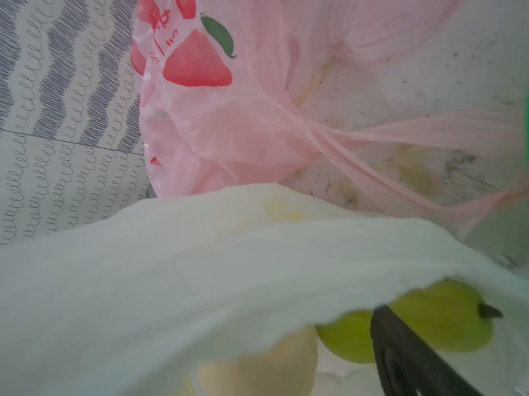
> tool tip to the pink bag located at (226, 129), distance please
13cm.
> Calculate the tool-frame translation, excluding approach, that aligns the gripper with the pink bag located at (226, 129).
3cm left, 4cm up.
